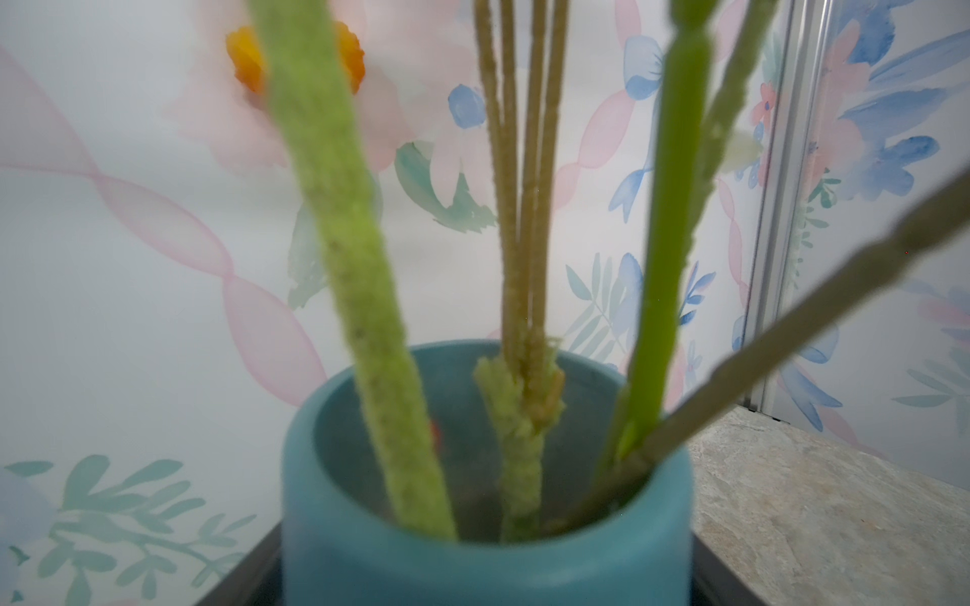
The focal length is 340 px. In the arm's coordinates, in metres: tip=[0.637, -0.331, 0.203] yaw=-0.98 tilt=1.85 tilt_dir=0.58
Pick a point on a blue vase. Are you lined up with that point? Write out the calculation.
Blue vase: at (355, 560)
Spot straight below the gripper: below the picture
Offset right in the picture ~ -0.016 m
Offset up in the picture ~ -0.042 m, ignoring height (the point only appears above the landing spot because of the viewpoint)
Picture right, in the arm's axes = (cos(yaw), sin(yaw)) = (cos(-0.98), sin(-0.98)) = (0.557, -0.830)
Picture up, in the arm's axes = (-sin(yaw), cos(yaw)) = (0.830, 0.557)
Move = offset right * picture right + offset up * picture up = -0.016 * (0.557, -0.830) + (-0.042) * (0.830, 0.557) = (-0.044, -0.010) m
New position = tip + move = (0.637, -0.331) + (-0.044, -0.010) = (0.593, -0.341) m
Length of the move = sqrt((-0.044)**2 + (-0.010)**2) = 0.045 m
Lined up (within 0.02 m)? 0.045 >= 0.02, so no
